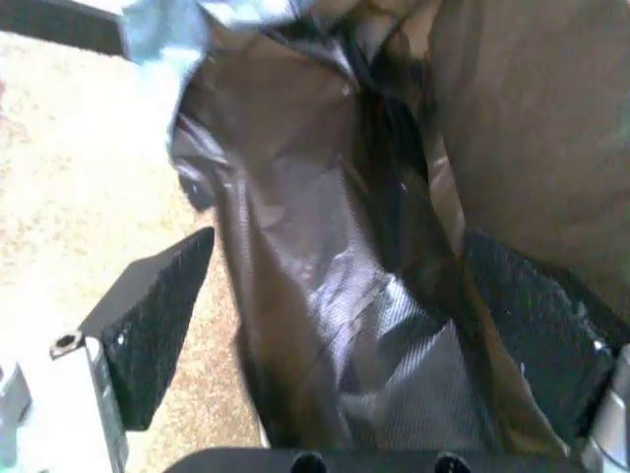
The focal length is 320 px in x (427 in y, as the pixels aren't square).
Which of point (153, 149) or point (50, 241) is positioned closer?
point (50, 241)

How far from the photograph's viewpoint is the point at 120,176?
1.247 feet

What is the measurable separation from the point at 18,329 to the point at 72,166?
0.471ft

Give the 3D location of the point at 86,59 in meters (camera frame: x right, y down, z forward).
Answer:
(-0.298, -0.177, 0.411)

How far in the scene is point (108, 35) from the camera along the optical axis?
1.325 feet

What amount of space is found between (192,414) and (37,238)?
21.2 centimetres

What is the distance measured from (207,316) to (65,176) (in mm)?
200

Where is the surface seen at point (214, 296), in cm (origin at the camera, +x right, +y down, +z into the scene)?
(-11.7, 5.0, 37.4)

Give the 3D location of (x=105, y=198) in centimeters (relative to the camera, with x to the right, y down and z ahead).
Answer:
(-24.1, -3.6, 36.6)

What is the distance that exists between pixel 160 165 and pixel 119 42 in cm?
13.6

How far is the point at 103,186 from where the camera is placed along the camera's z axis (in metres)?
0.37

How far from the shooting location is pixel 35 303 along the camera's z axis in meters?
0.31

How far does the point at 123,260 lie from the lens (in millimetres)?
352

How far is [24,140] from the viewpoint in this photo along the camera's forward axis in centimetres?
35.3

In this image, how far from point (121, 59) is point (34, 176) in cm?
16.2

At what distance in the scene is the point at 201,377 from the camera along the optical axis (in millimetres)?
343

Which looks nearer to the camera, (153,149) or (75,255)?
(75,255)

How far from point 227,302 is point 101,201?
16.8 centimetres

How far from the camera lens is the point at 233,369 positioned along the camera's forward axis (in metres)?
0.36

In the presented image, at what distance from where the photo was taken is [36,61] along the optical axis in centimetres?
38.7
